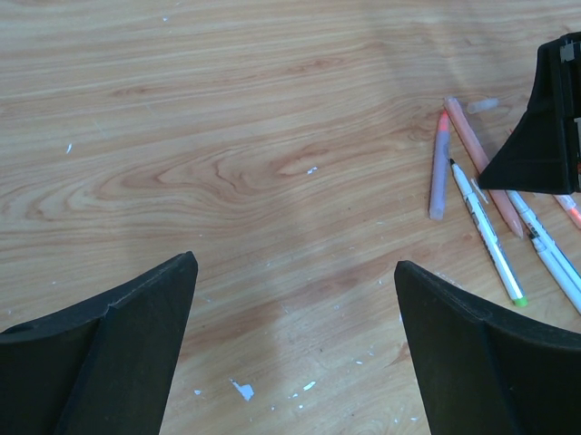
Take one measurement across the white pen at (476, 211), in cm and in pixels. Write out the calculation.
Actual span ≈ 13.3 cm
Edge pixels: (452, 160), (521, 305)
Apparent span = √((521 − 452)² + (305 − 160)²) = 161 px
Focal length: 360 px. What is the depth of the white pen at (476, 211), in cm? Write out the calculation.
Depth = focal length × actual span ÷ apparent span = 360 × 13.3 ÷ 161 = 29.7 cm
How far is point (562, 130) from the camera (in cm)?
22.9
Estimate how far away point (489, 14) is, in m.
0.384
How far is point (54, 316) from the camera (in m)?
0.084
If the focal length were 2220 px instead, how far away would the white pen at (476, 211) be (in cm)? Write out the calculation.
Depth = focal length × actual span ÷ apparent span = 2220 × 13.3 ÷ 161 = 183.4 cm
